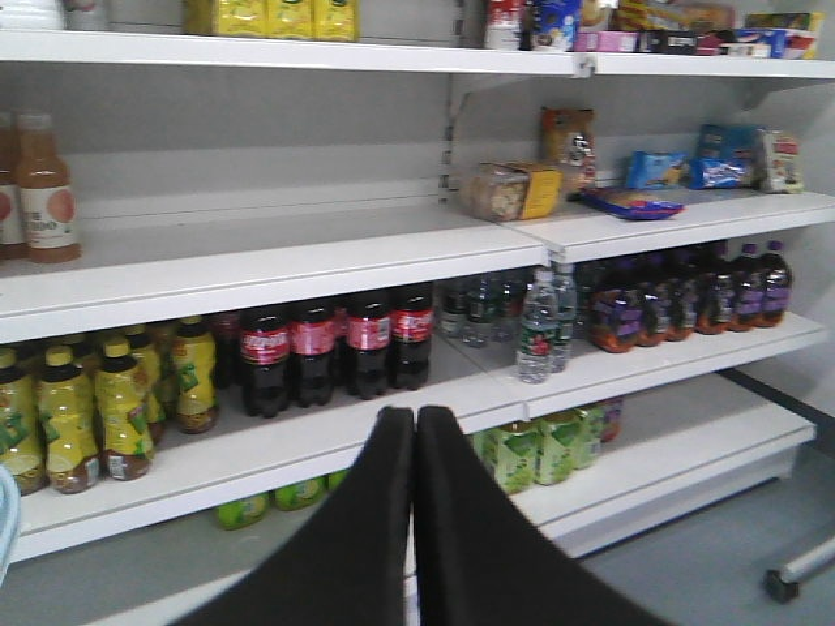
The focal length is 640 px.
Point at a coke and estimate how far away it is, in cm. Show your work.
Pixel: (265, 331)
Opposite edges: (242, 361), (286, 361)
Size in pixels = 286 − 242 = 44 px
Physical size ≈ 7.0 cm
Distance = focal length × physical size ÷ size in pixels = 640 × 7.0 ÷ 44 = 101.8 cm
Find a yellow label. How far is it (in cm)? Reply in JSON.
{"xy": [120, 391], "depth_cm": 86.7}
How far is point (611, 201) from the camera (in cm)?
126.7
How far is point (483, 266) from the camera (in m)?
1.016
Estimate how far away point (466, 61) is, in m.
0.872
